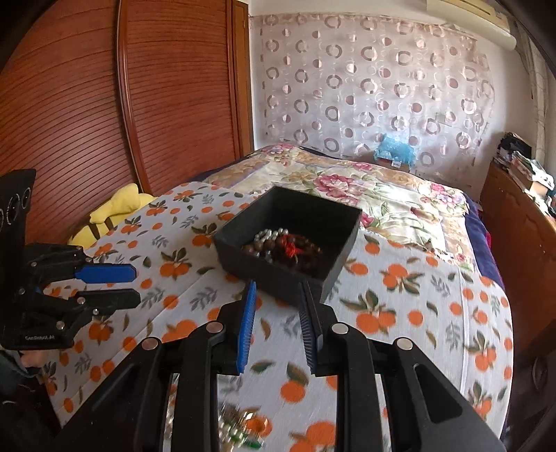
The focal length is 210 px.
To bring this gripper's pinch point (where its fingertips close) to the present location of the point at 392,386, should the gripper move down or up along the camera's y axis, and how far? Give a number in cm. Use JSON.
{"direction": "down", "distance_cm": 1.7}

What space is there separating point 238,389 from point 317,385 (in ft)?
0.223

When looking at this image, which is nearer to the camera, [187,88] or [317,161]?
[187,88]

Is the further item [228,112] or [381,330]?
[228,112]

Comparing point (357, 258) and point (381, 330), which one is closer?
point (381, 330)

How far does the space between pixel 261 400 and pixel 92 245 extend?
0.397m

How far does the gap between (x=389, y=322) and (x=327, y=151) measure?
2057mm

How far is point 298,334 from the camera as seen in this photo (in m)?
0.189

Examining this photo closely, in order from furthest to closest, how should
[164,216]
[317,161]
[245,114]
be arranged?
[245,114]
[317,161]
[164,216]

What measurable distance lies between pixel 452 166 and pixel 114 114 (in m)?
2.366

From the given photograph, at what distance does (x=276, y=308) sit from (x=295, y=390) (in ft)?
0.289

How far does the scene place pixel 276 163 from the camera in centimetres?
123.7

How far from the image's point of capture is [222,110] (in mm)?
1094

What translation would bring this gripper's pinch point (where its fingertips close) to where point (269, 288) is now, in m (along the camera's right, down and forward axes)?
(-0.008, 0.019, 0.086)

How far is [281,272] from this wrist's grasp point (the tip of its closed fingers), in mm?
57

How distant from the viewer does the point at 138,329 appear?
0.187 meters

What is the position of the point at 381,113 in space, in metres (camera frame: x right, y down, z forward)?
(0.931, -1.078, 1.514)

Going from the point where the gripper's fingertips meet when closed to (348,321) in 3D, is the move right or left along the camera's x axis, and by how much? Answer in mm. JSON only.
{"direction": "right", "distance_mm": 71}

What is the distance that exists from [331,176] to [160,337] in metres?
1.151

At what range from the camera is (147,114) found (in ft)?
2.300

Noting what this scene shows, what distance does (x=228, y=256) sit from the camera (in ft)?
0.737

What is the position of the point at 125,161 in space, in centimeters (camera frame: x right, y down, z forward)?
(-65.8, -31.8, 72.1)

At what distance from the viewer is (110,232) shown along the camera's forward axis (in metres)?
0.333

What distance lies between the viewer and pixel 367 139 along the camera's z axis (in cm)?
172.7

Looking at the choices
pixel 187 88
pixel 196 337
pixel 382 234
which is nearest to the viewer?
pixel 196 337

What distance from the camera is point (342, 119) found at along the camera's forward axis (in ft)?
5.657

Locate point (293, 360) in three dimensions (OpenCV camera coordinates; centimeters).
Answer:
(1.5, 11.3, 16.9)
